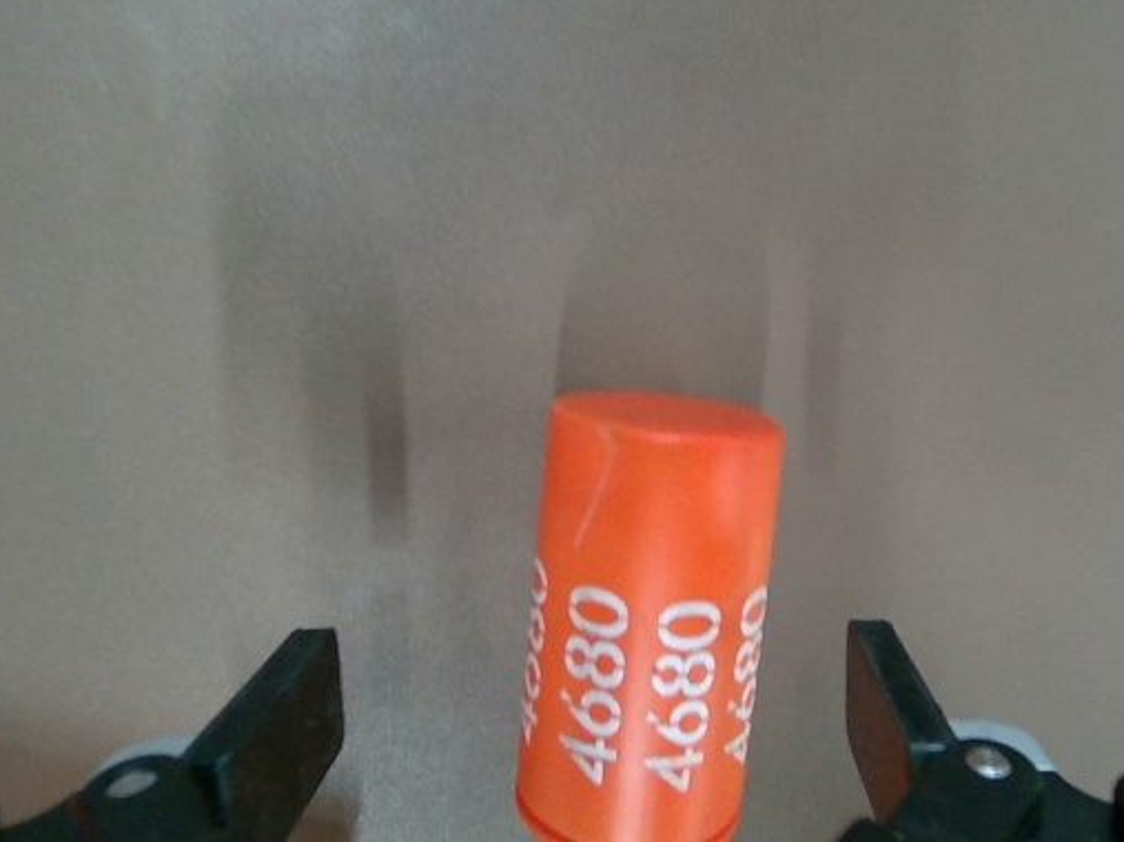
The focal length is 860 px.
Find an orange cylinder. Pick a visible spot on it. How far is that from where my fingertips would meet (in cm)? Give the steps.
Where the fingertips would meet: at (598, 644), depth ~ 16.4 cm
Orange cylinder: at (661, 481), depth ~ 14.9 cm
Ahead = object depth - fingertip depth = 14.9 - 16.4 = -1.5 cm
Right of the fingertips ~ 1.2 cm
Down from the fingertips ~ -3.4 cm
Distance = sqrt(ahead**2 + right**2 + down**2) = sqrt((-1.5)**2 + 1.2**2 + (-3.4)**2) = 3.9 cm
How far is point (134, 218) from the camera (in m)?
0.167
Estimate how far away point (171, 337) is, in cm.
17.0
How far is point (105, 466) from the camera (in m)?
0.169
